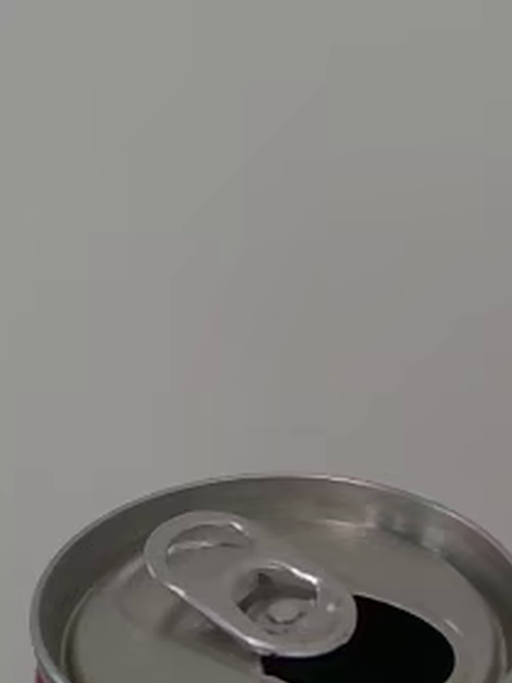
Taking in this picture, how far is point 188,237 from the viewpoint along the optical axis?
0.832ft

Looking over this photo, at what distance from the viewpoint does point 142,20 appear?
24.2cm

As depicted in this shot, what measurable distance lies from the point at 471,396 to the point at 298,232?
58 millimetres

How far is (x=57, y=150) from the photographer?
26.7 centimetres

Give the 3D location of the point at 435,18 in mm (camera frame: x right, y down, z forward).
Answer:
(38, -69, 207)

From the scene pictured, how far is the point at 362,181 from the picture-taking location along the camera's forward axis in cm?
22.6

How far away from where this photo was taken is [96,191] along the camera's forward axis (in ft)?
0.87

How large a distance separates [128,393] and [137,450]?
1.8 cm

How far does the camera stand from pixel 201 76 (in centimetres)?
23.9

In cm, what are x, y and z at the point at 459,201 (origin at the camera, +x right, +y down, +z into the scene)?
(4.6, -3.1, 21.6)

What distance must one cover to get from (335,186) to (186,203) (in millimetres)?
43

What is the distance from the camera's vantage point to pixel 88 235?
0.885 feet

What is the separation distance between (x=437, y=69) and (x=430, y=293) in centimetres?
5.0

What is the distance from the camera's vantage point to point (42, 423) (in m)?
0.30

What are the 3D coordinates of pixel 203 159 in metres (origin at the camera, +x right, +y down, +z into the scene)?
(-0.013, -0.046, 0.245)

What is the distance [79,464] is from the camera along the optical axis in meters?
0.30
